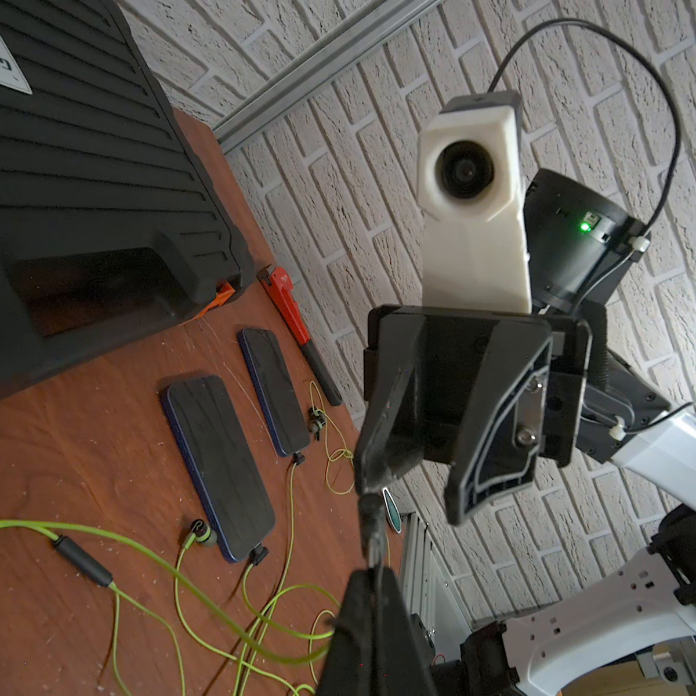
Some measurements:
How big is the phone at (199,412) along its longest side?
close to 14 centimeters

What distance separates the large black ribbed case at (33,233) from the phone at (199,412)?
Just about 18 centimeters.

